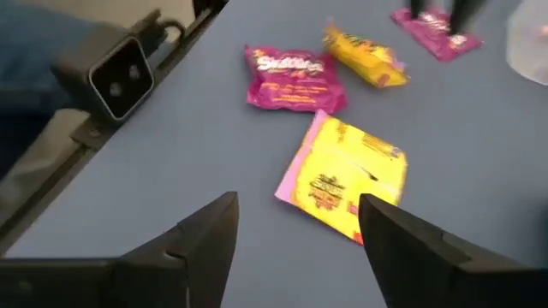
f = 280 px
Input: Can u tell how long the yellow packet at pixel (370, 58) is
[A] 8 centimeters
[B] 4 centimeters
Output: A
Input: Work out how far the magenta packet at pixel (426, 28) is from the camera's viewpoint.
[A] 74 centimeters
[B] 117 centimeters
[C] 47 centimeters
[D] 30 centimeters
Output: D
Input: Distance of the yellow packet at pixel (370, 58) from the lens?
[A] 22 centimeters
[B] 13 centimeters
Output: A
